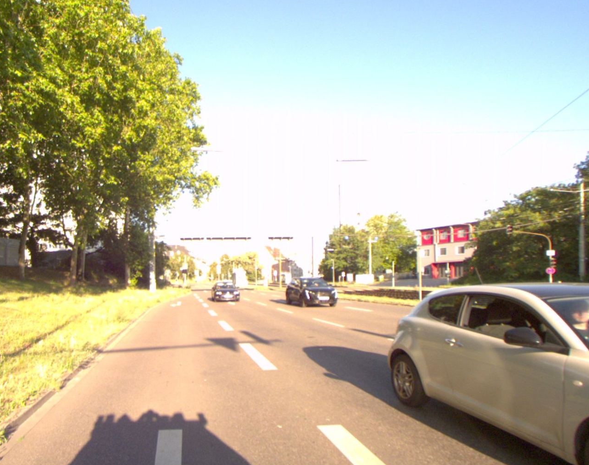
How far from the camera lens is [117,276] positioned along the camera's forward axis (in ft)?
175

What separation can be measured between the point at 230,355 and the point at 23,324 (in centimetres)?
719

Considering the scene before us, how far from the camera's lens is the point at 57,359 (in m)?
7.41

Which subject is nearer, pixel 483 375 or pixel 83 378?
pixel 483 375

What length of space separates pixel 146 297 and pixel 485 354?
31.1 metres

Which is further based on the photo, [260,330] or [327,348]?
[260,330]

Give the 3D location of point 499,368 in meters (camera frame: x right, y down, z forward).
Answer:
(1.60, 1.15, 3.94)

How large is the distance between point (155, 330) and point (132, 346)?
346 cm

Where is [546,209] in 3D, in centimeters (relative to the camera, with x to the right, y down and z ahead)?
(2806, -200, 6037)

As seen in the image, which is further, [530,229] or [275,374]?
[530,229]

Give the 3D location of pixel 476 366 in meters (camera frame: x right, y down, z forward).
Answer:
(1.52, 1.22, 4.16)

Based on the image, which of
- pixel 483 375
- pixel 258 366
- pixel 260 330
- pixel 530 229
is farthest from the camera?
pixel 530 229

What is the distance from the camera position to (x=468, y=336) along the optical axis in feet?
17.4

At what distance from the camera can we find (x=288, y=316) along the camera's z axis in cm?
1861

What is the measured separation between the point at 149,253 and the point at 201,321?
21.5 meters

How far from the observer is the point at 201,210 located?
4039cm

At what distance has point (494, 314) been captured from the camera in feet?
14.8

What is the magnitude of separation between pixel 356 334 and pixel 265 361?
477cm

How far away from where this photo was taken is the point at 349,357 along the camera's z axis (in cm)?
922

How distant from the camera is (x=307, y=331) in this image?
1351 centimetres

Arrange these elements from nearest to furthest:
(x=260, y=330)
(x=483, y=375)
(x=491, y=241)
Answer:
(x=483, y=375) → (x=260, y=330) → (x=491, y=241)

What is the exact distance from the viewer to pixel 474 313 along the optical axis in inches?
183

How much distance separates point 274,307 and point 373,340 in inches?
488
